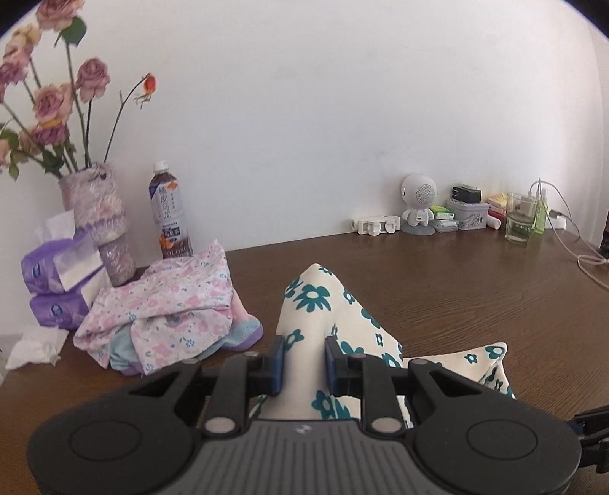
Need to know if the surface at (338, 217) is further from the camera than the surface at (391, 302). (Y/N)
Y

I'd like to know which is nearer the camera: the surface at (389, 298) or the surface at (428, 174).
The surface at (389, 298), it seems.

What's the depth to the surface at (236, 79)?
17.8 inches or so.

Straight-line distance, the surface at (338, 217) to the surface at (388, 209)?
About 4.9 inches.

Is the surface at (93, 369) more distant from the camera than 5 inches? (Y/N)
Y

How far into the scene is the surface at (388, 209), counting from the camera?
25.2 inches.

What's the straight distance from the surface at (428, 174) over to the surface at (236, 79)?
Roughly 19.2 inches in a straight line.

